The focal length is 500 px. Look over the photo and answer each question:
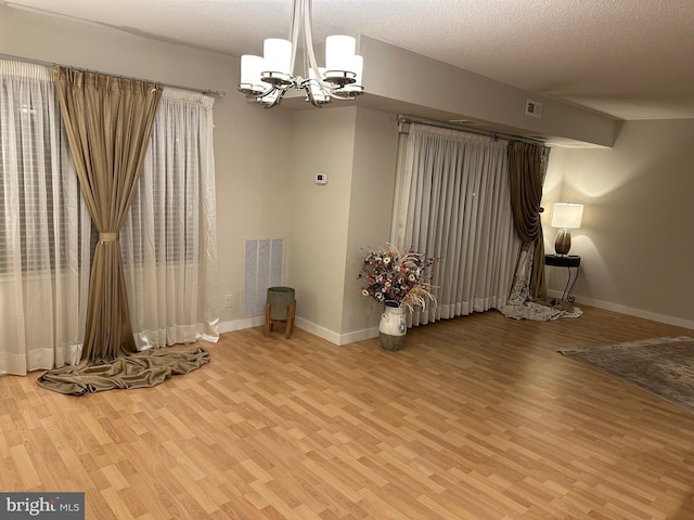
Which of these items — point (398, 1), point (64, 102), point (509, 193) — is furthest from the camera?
point (509, 193)

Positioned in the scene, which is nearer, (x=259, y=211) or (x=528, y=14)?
(x=528, y=14)

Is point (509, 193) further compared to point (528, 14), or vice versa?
point (509, 193)

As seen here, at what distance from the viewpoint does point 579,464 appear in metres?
3.02

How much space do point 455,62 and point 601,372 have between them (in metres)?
3.03

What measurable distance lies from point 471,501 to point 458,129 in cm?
393

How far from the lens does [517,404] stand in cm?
378

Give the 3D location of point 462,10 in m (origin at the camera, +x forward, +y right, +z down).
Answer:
(2.99, 0.69, -1.49)

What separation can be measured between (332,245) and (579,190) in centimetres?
436

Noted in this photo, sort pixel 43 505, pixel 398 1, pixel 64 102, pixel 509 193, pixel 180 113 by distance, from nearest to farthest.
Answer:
pixel 43 505 → pixel 398 1 → pixel 64 102 → pixel 180 113 → pixel 509 193

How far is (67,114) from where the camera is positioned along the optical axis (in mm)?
3568

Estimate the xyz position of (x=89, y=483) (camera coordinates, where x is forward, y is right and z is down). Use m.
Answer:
(2.52, -1.29, 1.12)

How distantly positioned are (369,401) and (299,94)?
8.16ft

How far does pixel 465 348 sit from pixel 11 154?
411 cm

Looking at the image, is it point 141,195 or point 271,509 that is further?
point 141,195

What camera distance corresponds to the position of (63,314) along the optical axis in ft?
12.6

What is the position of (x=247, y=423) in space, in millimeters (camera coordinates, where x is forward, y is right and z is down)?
(3223, -636, 1046)

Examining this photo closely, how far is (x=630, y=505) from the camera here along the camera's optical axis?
2.65 m

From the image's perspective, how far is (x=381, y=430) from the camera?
10.6 ft

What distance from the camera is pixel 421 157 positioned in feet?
16.6

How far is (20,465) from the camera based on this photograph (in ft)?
8.58

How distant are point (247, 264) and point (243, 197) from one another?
0.66 m

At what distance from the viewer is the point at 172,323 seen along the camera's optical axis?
4.43m
